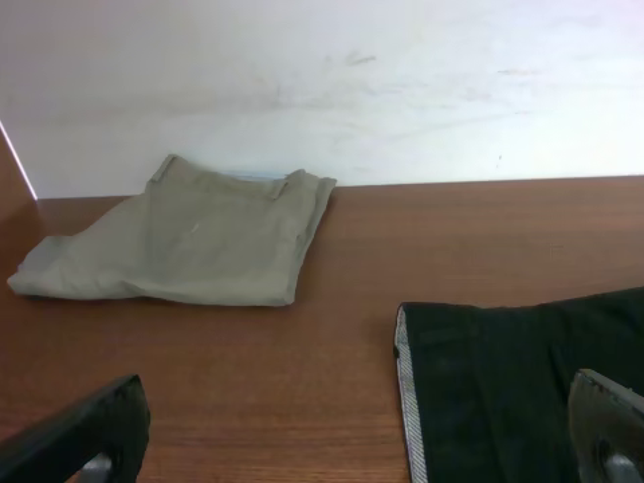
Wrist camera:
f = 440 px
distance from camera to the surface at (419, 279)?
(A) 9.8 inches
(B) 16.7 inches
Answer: B
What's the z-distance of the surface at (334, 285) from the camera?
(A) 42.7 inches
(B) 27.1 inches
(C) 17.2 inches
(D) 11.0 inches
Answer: C
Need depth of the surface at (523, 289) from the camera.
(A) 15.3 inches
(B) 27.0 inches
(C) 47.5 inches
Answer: A
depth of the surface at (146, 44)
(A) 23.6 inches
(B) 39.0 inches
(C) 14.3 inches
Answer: A
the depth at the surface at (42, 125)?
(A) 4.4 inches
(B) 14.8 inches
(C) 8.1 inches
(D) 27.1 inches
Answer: D
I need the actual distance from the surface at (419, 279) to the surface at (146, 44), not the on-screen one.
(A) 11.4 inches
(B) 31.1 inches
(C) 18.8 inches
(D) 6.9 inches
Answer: C
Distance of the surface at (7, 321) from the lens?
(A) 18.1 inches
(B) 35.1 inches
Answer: A
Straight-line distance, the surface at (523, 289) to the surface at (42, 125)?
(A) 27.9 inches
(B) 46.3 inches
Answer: A
